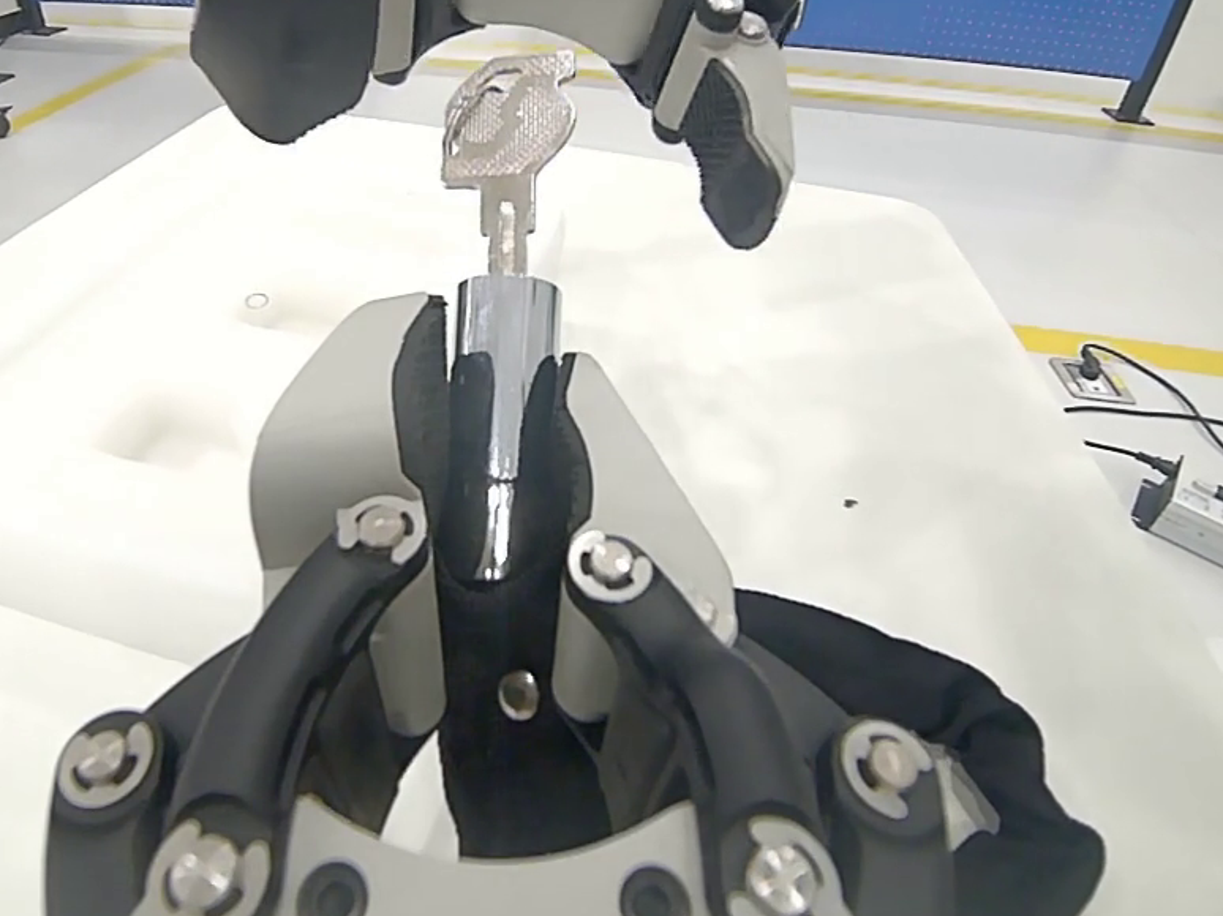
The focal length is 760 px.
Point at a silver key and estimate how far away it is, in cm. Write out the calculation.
Position in the image: (512, 116)
Edge pixels: (442, 155), (548, 163)
Size in pixels = √((548 - 442)² + (163 - 155)²) = 106 px
Actual size ≈ 2.0 cm
Depth = focal length · actual size / size in pixels = 760 · 2.0 / 106 = 14.3 cm
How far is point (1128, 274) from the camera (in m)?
1.792
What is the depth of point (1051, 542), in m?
0.305
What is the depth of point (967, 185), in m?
2.177
